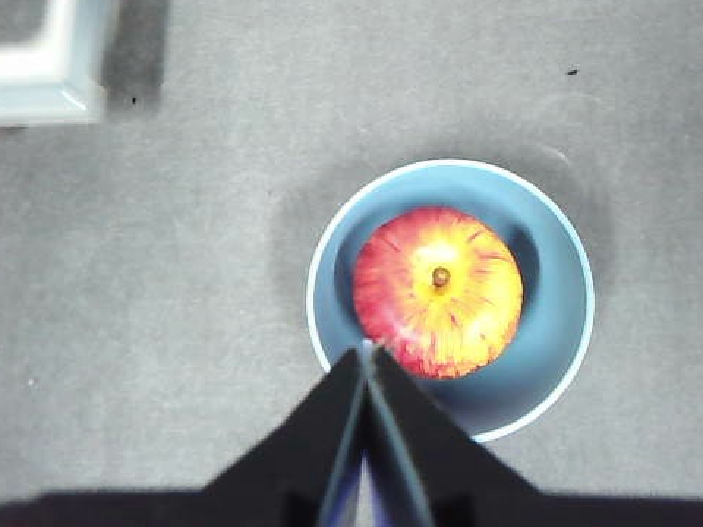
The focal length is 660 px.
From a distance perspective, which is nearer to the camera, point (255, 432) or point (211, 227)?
point (255, 432)

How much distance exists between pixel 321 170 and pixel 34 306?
0.181 m

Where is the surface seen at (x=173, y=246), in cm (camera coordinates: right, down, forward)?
(-9.9, -1.0, 37.1)

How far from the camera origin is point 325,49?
372 millimetres

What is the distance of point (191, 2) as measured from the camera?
0.396 meters

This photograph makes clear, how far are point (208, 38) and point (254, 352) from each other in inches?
7.36

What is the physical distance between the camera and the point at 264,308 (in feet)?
1.163

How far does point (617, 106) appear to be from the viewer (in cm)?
33.3

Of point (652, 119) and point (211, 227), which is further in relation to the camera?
point (211, 227)

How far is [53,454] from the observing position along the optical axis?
0.364 metres

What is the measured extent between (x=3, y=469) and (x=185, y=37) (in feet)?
0.863

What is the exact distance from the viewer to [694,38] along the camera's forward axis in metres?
0.330

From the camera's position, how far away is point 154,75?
0.393 metres

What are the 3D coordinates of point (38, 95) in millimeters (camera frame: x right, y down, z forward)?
(-174, -94, 372)

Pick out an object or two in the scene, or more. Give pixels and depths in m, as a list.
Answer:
- blue bowl (555, 328): 0.288 m
- table (110, 328): 0.370 m
- red-yellow apple (438, 290): 0.272 m

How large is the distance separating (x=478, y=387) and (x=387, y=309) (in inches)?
2.58

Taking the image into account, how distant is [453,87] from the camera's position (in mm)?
353

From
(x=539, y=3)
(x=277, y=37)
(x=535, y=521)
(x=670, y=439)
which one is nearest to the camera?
(x=535, y=521)
